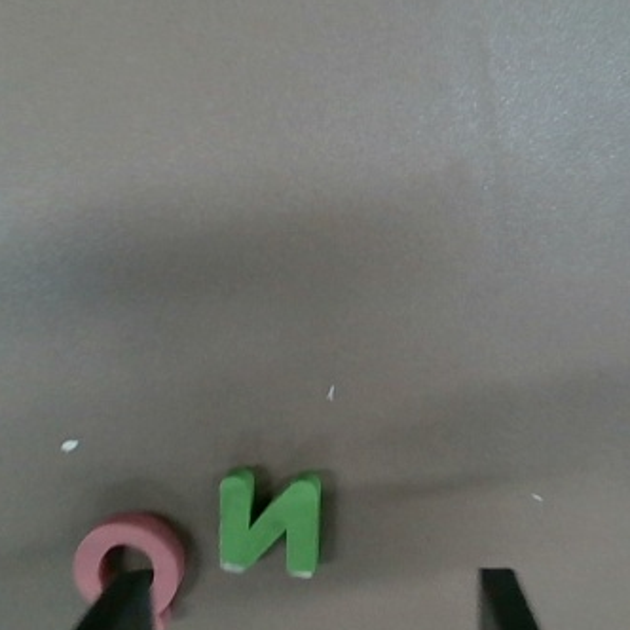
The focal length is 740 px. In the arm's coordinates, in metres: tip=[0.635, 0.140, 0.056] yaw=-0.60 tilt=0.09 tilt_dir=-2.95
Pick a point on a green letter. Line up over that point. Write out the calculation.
Green letter: at (293, 515)
Spot straight below the gripper: (338, 489)
Offset right in the image ≈ -0.013 m
Offset up in the image ≈ -0.005 m
Image right, in the arm's axes = (cos(yaw), sin(yaw)) = (cos(-0.60), sin(-0.60)) = (0.825, -0.565)
Image up, in the arm's axes = (-sin(yaw), cos(yaw)) = (0.565, 0.825)
Move = offset right * image right + offset up * image up = -0.013 * (0.825, -0.565) + (-0.005) * (0.565, 0.825) = (-0.014, 0.003) m
Goal = tip + move = (0.635, 0.140) + (-0.014, 0.003) = (0.621, 0.143) m
Length of the move = sqrt((-0.014)^2 + 0.003^2) = 0.014 m
Already lined up (within 0.02 m)? 0.014 < 0.02, so yes
